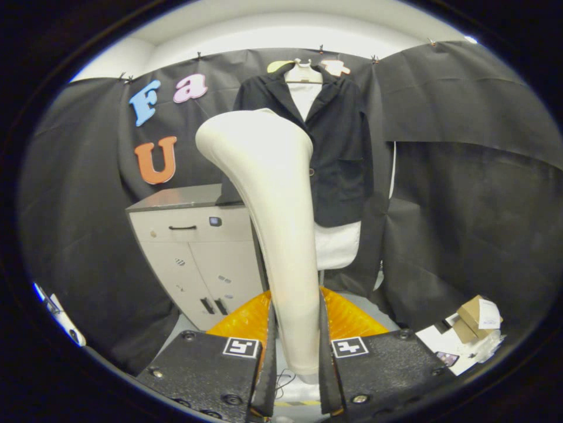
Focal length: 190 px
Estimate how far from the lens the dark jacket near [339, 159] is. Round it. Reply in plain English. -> In camera coordinates, the dark jacket near [339, 159] has a depth of 20 in.
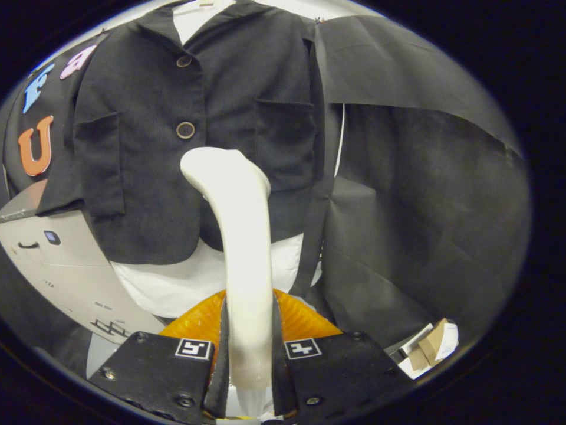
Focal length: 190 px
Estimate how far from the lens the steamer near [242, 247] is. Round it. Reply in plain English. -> In camera coordinates, the steamer near [242, 247] has a depth of 5 in.
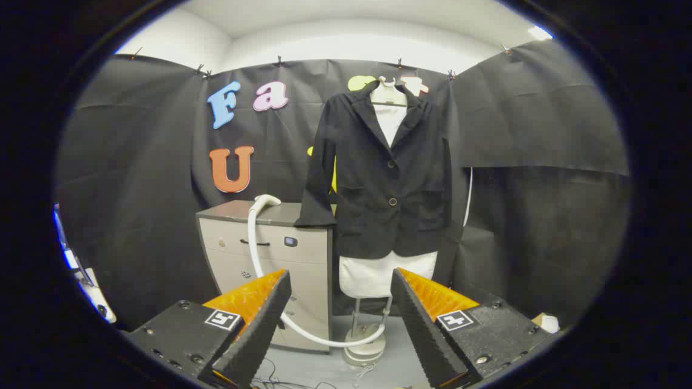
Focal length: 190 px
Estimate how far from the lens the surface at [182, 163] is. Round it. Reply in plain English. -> In camera coordinates, the surface at [182, 163] has a depth of 30 in.
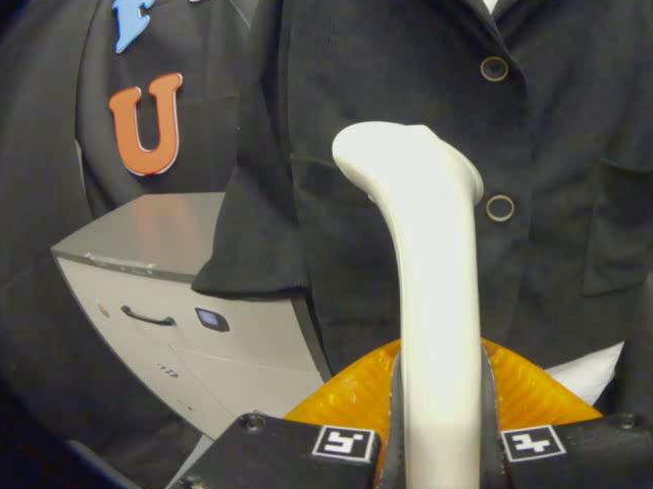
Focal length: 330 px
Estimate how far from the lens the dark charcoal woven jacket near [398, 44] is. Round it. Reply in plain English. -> In camera coordinates, the dark charcoal woven jacket near [398, 44] has a depth of 8 in.
